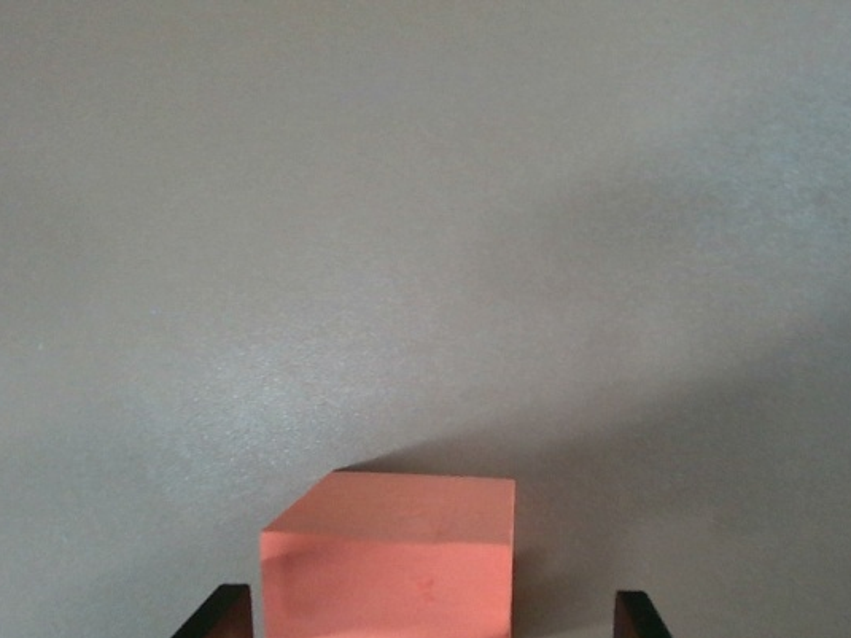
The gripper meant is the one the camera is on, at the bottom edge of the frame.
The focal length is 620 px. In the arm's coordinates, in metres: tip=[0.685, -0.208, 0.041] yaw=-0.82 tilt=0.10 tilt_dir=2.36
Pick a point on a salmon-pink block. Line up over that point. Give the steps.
Salmon-pink block: at (388, 568)
Where the gripper would land: (433, 621)
Gap right in the picture ≈ -0.008 m
Gap up in the picture ≈ 0.021 m
Picture right, in the arm's axes = (cos(yaw), sin(yaw)) = (cos(-0.82), sin(-0.82)) = (0.682, -0.731)
Picture up, in the arm's axes = (-sin(yaw), cos(yaw)) = (0.731, 0.682)
Move = gap right × picture right + gap up × picture up = -0.008 × (0.682, -0.731) + 0.021 × (0.731, 0.682) = (0.010, 0.020) m
Goal = tip + move = (0.685, -0.208) + (0.010, 0.020) = (0.695, -0.188) m
Length of the move = √(0.010² + 0.020²) = 0.022 m
Lined up before moving (within 0.02 m)? 0.022 ≥ 0.02, so no
